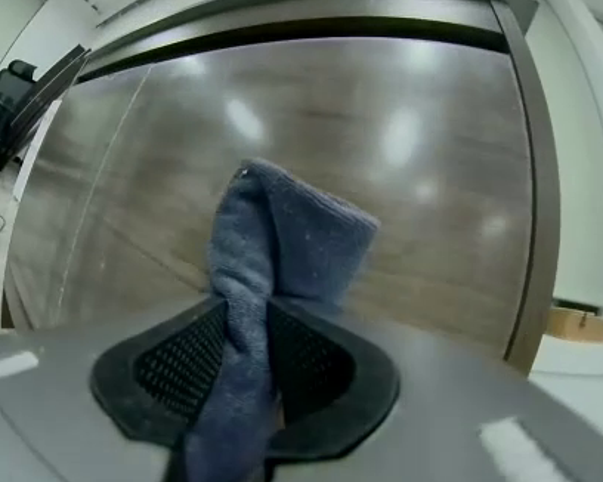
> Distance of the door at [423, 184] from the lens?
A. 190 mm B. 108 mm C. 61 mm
B
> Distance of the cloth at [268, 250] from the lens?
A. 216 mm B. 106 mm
B
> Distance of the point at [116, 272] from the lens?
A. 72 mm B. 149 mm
B
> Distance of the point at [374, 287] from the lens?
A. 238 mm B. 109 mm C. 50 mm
B
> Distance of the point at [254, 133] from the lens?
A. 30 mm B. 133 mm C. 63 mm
B
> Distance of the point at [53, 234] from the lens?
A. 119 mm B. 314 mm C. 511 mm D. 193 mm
D
